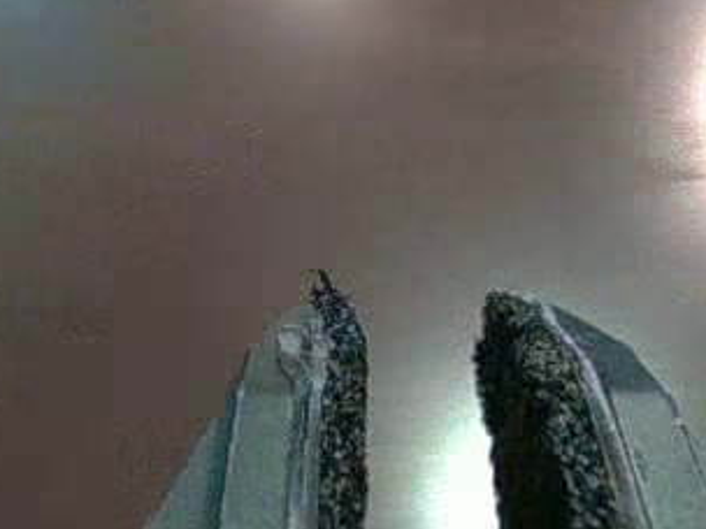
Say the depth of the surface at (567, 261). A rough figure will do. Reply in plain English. Seen from the camera, the surface at (567, 261) lies at a depth of 18 cm.
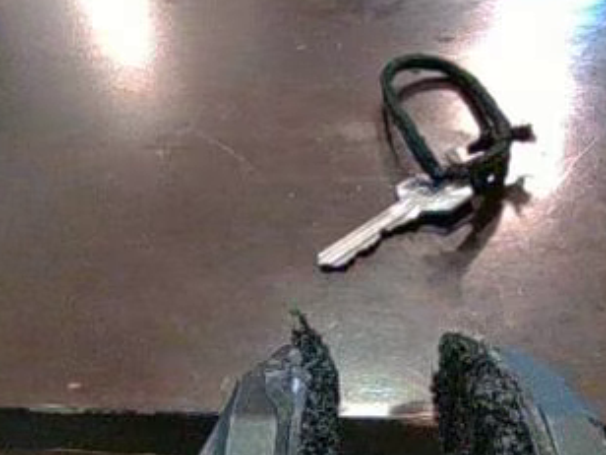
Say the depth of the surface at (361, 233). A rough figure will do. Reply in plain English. Seen from the camera, the surface at (361, 233) lies at a depth of 20 cm.
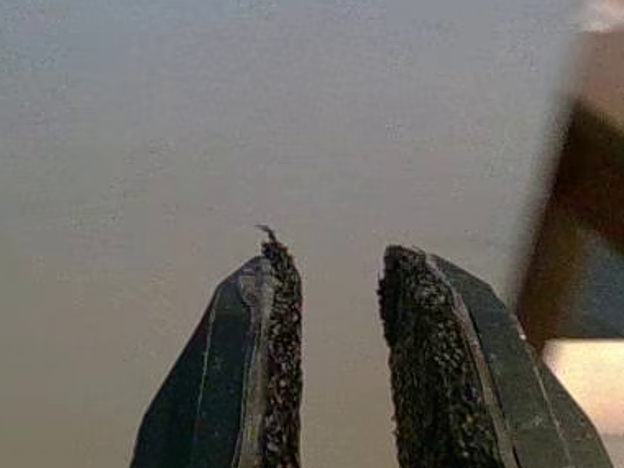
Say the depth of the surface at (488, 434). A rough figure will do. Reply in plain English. Seen from the camera, the surface at (488, 434) lies at a depth of 7 cm.
